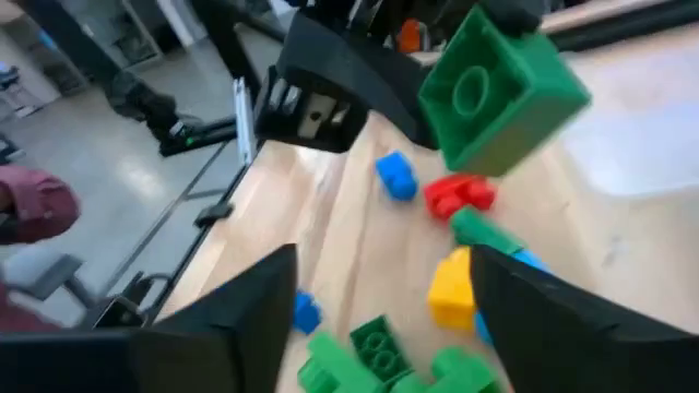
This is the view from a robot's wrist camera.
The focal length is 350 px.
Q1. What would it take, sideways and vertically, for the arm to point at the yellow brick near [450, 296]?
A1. Lining up the fingers on the yellow brick near [450, 296] means moving them 0.059 meters right and 0.096 meters down.

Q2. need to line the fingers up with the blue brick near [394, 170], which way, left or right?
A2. The lateral correction needed for the blue brick near [394, 170] is to the right.

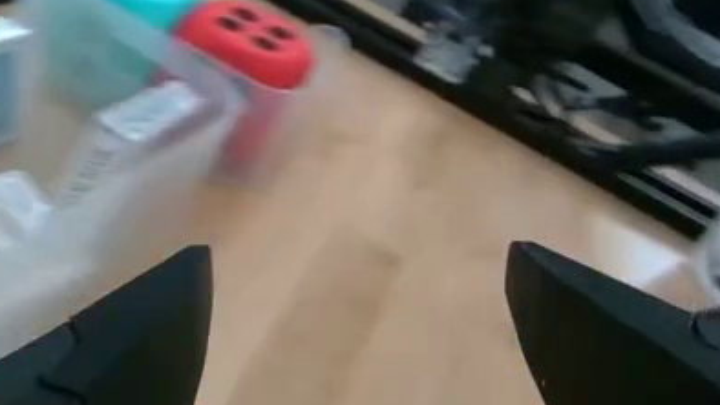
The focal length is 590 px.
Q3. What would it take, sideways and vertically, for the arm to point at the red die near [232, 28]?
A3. Lining up the fingers on the red die means moving them 0.053 meters left and 0.007 meters up.

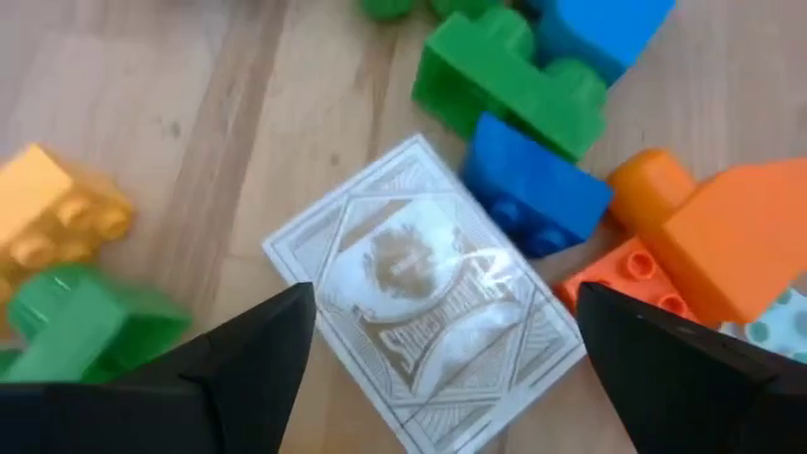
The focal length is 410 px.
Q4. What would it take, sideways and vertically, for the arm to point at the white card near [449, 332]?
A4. Lining up the fingers on the white card means moving them 0.003 meters right and 0.017 meters down.

